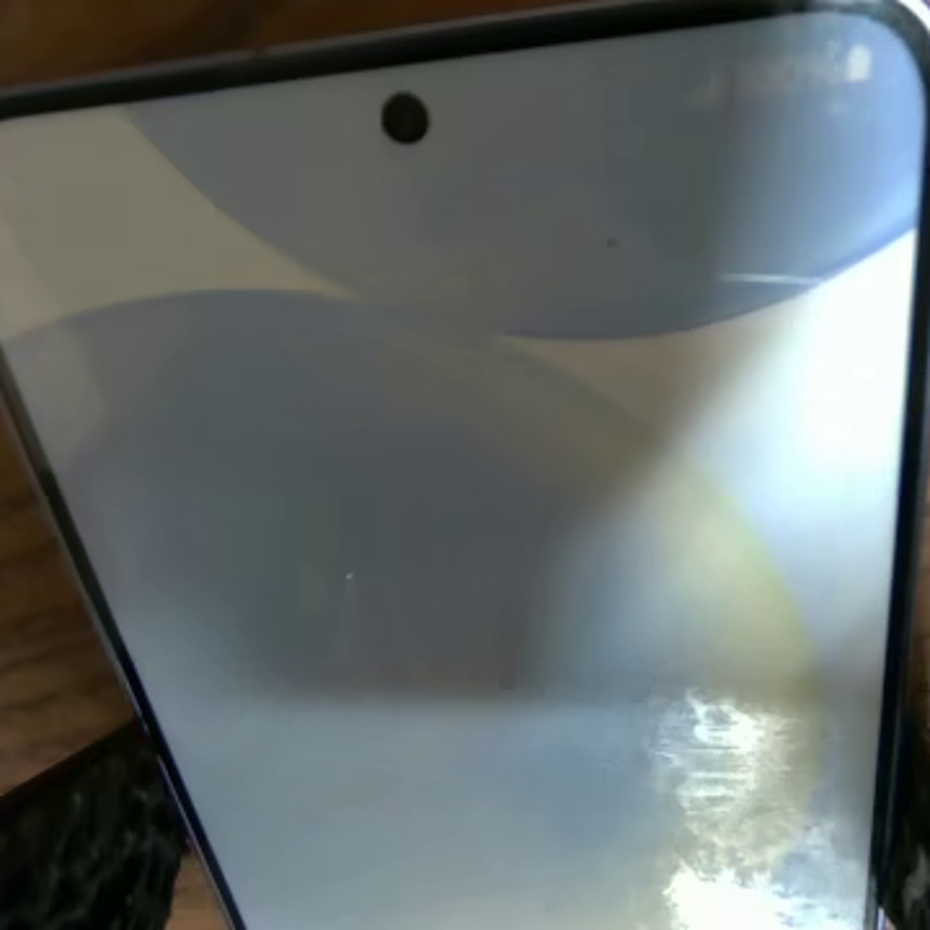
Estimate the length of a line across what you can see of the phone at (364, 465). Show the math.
True size ≈ 7.9 cm
Opposite edges: (32, 465), (923, 465)
Size in pixels = 923 - 32 = 891 px
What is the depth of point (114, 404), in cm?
7.1
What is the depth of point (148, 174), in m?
0.063
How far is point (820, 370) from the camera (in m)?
0.067
